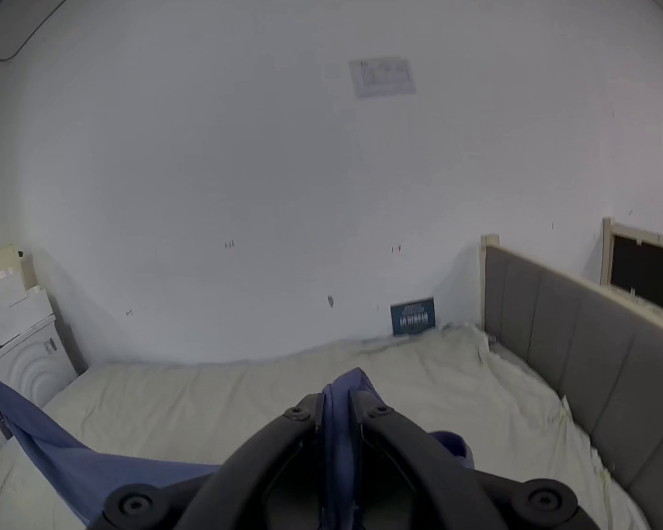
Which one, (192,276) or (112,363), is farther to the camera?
(112,363)

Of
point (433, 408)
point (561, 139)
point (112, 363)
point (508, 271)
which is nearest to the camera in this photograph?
point (433, 408)

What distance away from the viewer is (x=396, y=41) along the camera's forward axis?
30.61 inches

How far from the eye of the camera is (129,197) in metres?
0.95

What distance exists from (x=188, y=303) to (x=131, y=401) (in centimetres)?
47.7

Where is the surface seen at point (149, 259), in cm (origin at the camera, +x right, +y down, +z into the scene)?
(-78.7, -3.1, 100.6)

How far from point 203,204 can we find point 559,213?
4.844 ft

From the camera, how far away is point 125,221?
97.1cm

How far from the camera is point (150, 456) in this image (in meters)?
0.52

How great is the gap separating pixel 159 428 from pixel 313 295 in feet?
2.37

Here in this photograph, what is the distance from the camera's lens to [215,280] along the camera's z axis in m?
1.01

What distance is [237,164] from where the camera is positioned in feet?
2.99

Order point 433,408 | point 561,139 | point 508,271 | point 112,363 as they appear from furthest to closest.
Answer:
point 112,363 > point 561,139 > point 508,271 > point 433,408

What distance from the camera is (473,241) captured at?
3.094 feet

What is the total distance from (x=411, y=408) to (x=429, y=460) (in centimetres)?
65.6

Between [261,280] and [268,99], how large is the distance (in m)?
0.68

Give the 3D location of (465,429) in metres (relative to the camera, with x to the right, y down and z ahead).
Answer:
(0.299, 0.367, 0.485)

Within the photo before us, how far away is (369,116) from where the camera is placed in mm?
860

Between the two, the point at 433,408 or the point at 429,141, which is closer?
the point at 433,408

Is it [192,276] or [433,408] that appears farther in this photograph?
[192,276]

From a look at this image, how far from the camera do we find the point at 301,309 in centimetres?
102.7

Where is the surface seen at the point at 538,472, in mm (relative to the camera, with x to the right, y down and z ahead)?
(392, 390, 306)

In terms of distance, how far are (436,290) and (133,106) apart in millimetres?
1506
